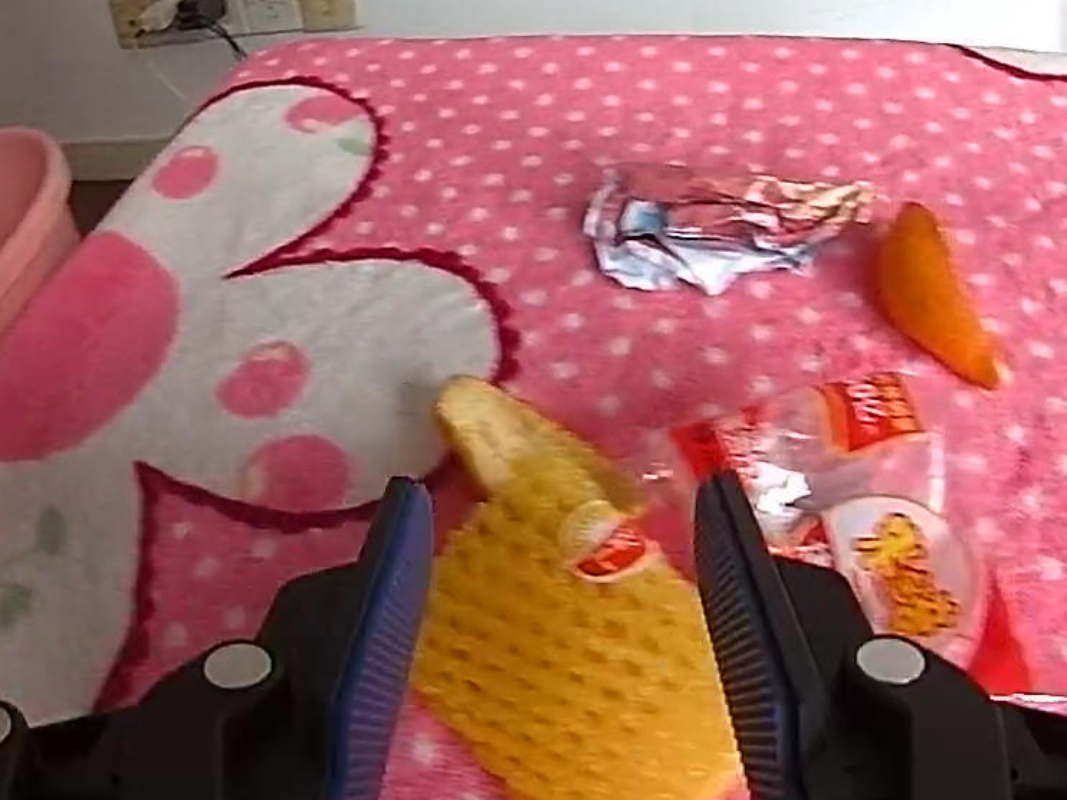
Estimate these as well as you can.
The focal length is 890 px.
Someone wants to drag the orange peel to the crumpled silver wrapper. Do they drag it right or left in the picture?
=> left
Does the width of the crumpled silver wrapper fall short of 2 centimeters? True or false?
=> false
